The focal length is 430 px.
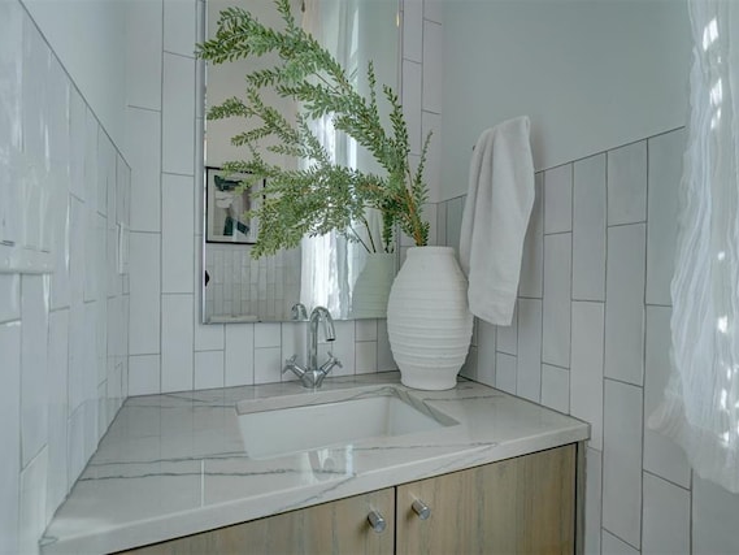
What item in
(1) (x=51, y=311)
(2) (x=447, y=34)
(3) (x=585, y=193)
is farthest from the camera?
(2) (x=447, y=34)

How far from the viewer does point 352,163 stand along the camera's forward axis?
134cm

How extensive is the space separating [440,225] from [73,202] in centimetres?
110

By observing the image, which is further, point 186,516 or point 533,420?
point 533,420

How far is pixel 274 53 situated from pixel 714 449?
4.39 ft

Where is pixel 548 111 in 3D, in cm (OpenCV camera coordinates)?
(44, -41, 105)

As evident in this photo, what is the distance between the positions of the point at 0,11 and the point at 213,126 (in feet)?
2.64

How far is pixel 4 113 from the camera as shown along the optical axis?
0.39 m

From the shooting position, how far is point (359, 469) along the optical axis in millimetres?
710

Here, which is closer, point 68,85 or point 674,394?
point 68,85

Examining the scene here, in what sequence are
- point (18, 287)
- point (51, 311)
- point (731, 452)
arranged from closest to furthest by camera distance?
point (18, 287), point (51, 311), point (731, 452)

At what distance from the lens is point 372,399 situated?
1214 millimetres

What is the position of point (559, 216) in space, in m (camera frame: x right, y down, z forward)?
(0.46, -0.15, 1.03)

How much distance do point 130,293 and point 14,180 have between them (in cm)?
74

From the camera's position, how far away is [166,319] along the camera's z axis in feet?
3.69

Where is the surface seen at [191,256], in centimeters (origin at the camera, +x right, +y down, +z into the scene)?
(-48, -6, 115)

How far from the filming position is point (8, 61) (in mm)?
402

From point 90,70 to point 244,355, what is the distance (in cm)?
77

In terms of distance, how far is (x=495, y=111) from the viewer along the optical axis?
4.02 ft

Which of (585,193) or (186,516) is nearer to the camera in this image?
(186,516)

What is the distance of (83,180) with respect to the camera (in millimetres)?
641

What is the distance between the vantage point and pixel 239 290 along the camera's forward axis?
3.95 ft

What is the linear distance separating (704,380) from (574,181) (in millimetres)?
501
